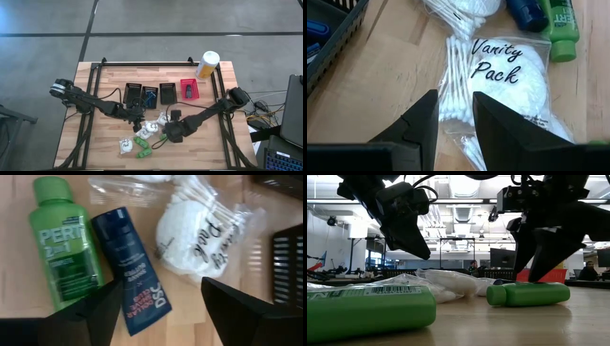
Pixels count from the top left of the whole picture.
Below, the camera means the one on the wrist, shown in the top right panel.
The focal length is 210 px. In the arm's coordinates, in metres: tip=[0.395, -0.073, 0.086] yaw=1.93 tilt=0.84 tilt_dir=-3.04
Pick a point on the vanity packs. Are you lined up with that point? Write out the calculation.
Vanity packs: at (508, 73)
Where the gripper would land if lowered straight down: (425, 123)
Error right in the picture ≈ 0.056 m
Error up in the picture ≈ 0.033 m
Picture right, in the arm's axes = (cos(yaw), sin(yaw)) = (cos(1.93), sin(1.93)) = (-0.352, 0.936)
Picture up, in the arm's axes = (-sin(yaw), cos(yaw)) = (-0.936, -0.352)
Move = error right × picture right + error up × picture up = 0.056 × (-0.352, 0.936) + 0.033 × (-0.936, -0.352) = (-0.051, 0.041) m
New position = tip + move = (0.395, -0.073) + (-0.051, 0.041) = (0.344, -0.032) m
Distance to move = √((-0.051)² + 0.041²) = 0.065 m
Lined up (within 0.02 m)? 0.065 ≥ 0.02, so no
